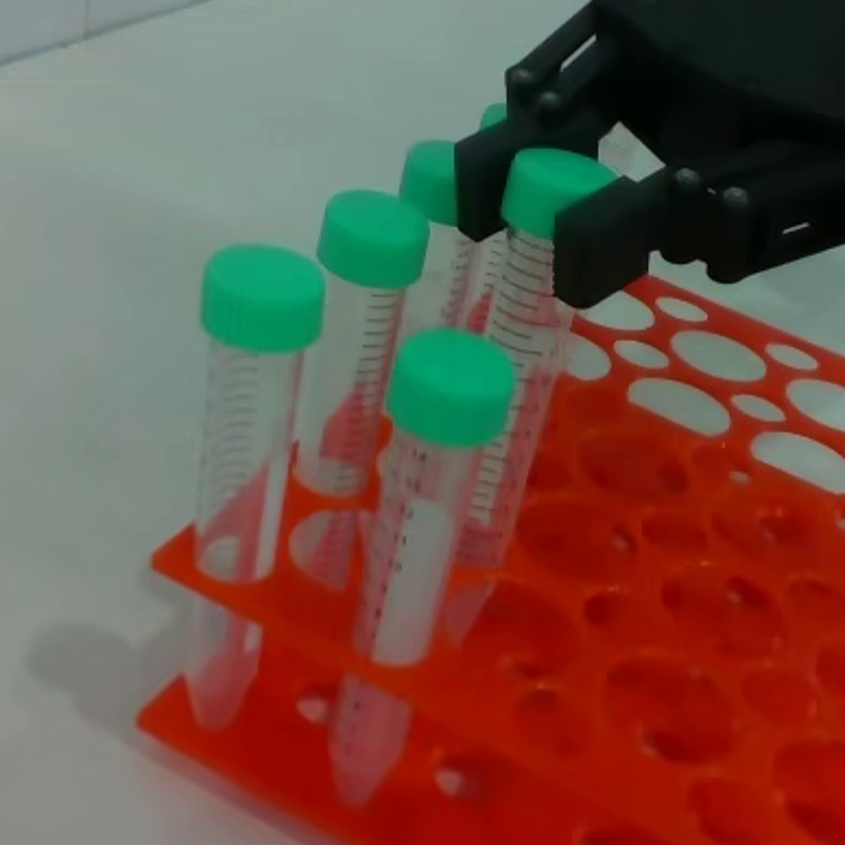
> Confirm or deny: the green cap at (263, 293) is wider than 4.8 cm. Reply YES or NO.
NO
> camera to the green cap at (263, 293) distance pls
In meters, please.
The green cap at (263, 293) sits about 0.222 m away.
